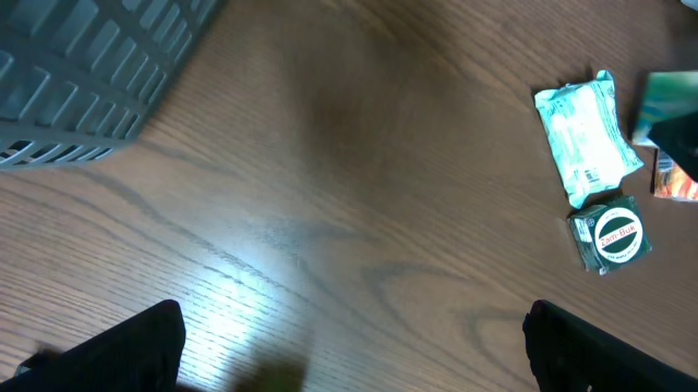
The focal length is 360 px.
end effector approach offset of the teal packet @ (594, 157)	25.4 cm
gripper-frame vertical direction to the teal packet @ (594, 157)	down
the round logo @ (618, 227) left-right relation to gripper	right
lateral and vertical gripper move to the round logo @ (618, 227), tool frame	27.0 cm to the right, 11.2 cm down
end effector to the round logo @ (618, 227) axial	23.5 cm
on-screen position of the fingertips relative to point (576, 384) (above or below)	above
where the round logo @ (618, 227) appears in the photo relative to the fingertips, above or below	above
